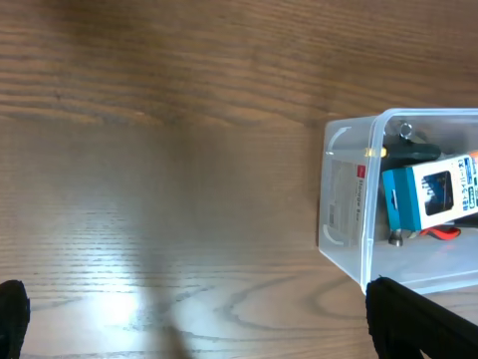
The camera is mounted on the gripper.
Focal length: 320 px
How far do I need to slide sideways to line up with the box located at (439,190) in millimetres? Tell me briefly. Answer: Just about 274 millimeters to the right.
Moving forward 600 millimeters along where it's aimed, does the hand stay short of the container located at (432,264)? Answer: no
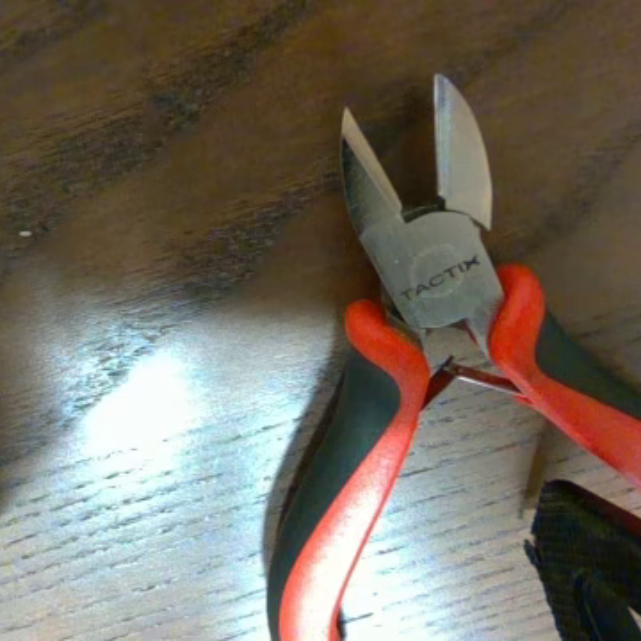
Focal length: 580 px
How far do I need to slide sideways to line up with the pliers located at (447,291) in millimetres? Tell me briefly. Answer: Just about 25 millimeters to the right.
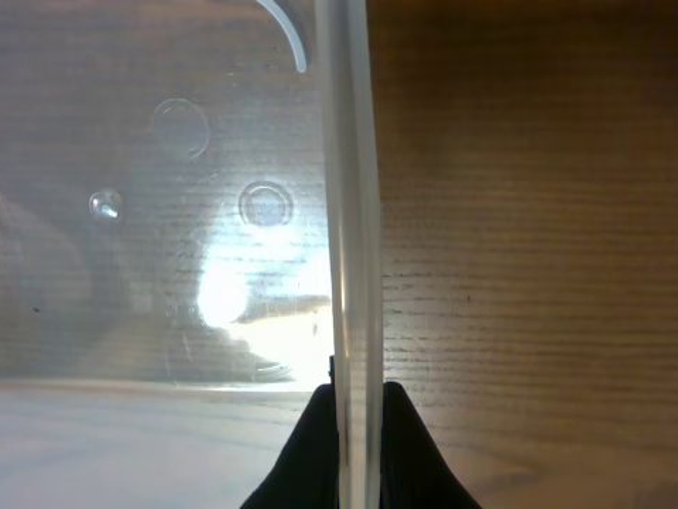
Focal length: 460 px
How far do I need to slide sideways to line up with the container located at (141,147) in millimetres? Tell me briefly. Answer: Just about 75 millimeters to the left.
